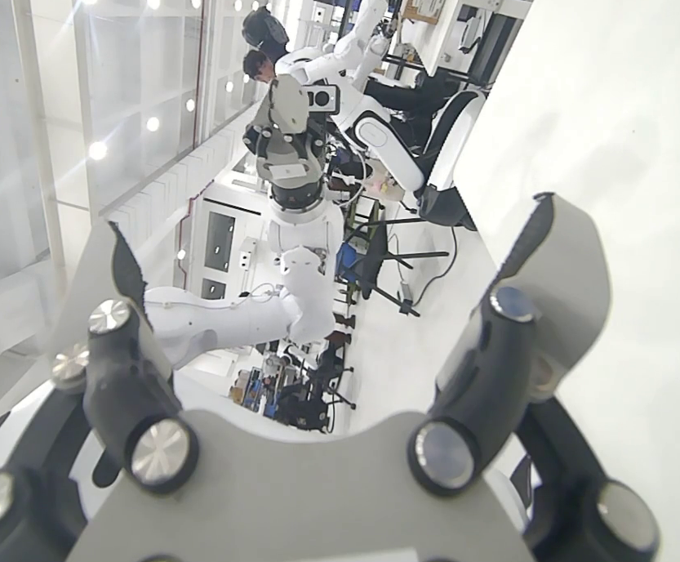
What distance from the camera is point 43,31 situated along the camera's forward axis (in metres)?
2.619

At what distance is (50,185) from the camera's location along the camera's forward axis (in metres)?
3.507

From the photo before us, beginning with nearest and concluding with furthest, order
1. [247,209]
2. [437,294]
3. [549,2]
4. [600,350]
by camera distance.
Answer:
[600,350] → [549,2] → [437,294] → [247,209]

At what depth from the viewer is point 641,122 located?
0.284 meters

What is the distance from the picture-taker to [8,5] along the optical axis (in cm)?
242.4

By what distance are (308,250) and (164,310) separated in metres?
0.305

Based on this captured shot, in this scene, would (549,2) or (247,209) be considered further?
(247,209)

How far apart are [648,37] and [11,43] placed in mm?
4250

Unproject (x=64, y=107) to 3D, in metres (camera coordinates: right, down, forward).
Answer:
(-2.655, -1.665, 3.074)

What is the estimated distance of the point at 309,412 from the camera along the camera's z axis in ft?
15.531

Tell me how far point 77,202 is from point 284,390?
3194 mm

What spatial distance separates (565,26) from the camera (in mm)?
393

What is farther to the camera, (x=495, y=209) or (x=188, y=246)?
(x=188, y=246)

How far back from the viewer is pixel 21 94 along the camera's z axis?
2867 millimetres

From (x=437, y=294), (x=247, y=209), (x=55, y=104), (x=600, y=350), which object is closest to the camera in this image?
(x=600, y=350)

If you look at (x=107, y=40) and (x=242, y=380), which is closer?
(x=107, y=40)

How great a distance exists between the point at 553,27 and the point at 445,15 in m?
1.166

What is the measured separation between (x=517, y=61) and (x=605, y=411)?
17.92 inches

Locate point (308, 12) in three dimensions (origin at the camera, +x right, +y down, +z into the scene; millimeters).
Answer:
(-414, -3989, 4700)

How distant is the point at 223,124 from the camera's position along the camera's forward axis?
5679 millimetres

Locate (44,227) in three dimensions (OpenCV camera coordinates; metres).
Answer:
(-3.326, -0.604, 3.856)

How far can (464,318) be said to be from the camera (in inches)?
84.09

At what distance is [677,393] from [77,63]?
4.168 m
